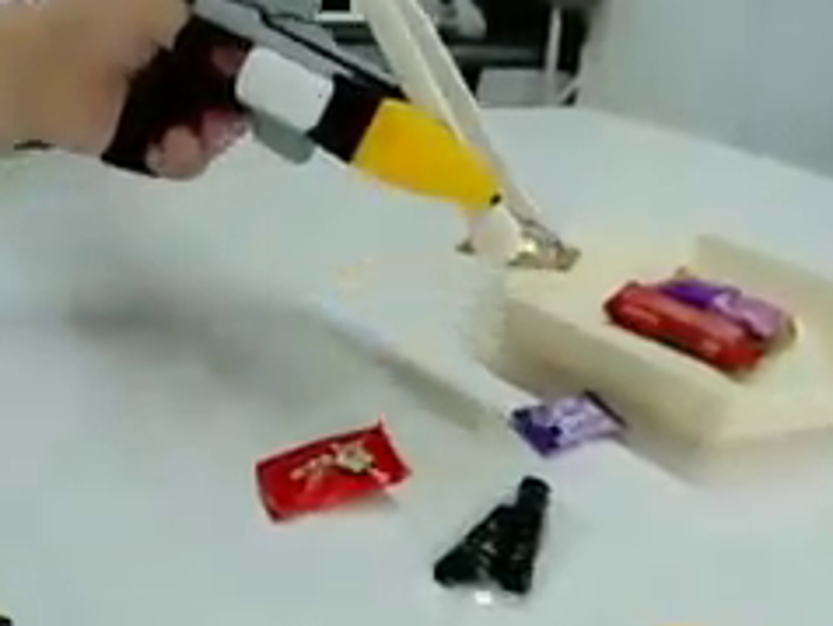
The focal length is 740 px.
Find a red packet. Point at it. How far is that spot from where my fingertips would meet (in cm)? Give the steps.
Where the fingertips would meet: at (369, 600), depth ≈ 12.8 cm
Red packet: at (330, 473), depth ≈ 23.4 cm
Ahead = object depth − fingertip depth = 23.4 − 12.8 = 10.6 cm
Right of the fingertips ≈ -0.4 cm
Down from the fingertips ≈ 0.1 cm
Straight-line distance = √(ahead² + right² + down²) = √(10.6² + (-0.4)² + 0.1²) = 10.6 cm
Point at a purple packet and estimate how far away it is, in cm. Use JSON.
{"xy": [572, 421], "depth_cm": 26.7}
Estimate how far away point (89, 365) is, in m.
0.311
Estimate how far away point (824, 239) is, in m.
0.548
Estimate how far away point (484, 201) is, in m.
0.240
